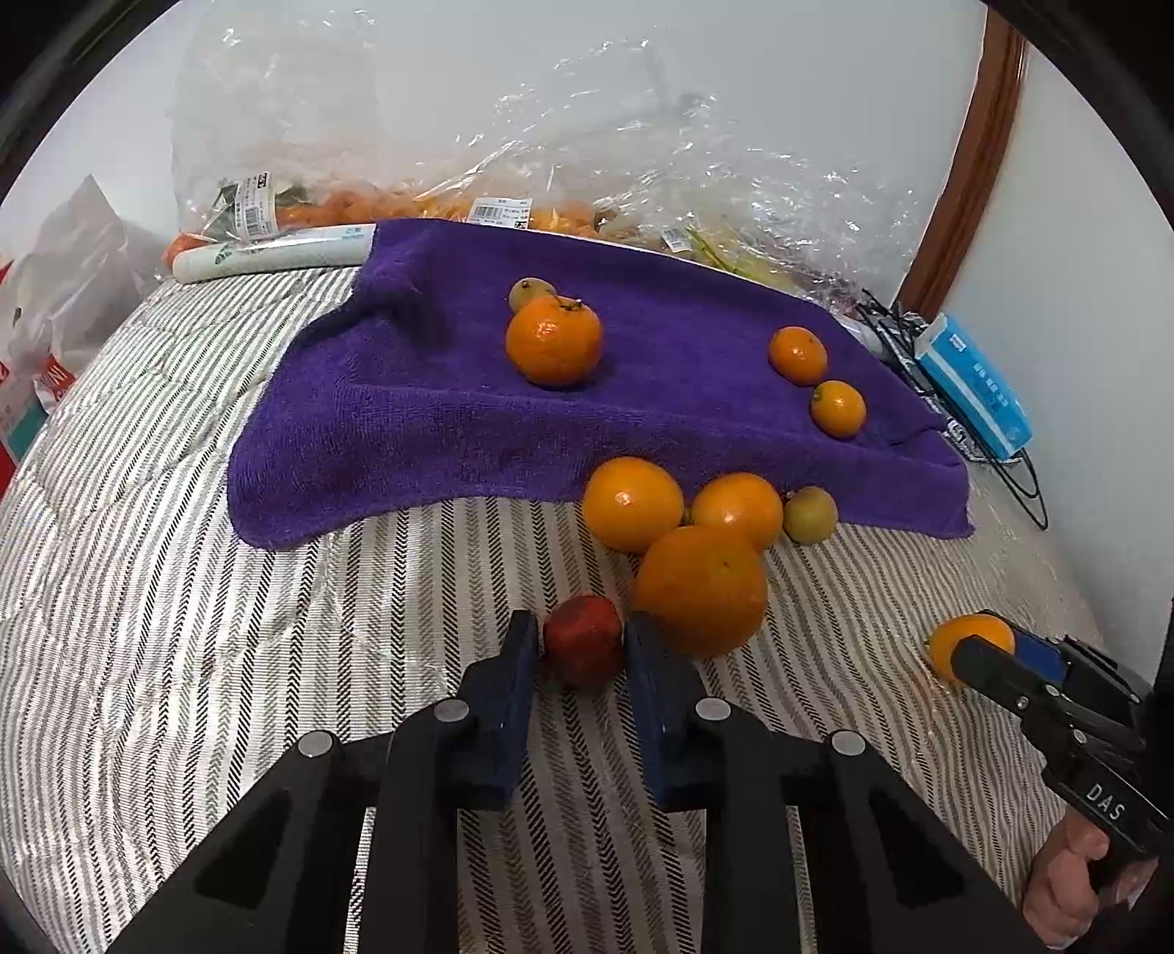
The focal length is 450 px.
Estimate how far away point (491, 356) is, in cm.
21.1
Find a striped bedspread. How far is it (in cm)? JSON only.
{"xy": [293, 625], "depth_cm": 11.2}
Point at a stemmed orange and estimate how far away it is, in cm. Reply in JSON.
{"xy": [555, 342], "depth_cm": 18.0}
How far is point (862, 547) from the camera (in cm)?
18.8
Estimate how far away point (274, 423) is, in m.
0.120
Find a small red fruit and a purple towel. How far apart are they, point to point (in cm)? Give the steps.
Small red fruit: pixel (584, 649), depth: about 11.2 cm
Purple towel: pixel (440, 412), depth: about 13.1 cm
Gap across the image: about 7.9 cm
Depth gap = 13.1 - 11.2 = 1.9 cm
Distance = sqrt(gap across the image^2 + depth gap^2) = sqrt(7.9^2 + 1.9^2) = 8.1 cm
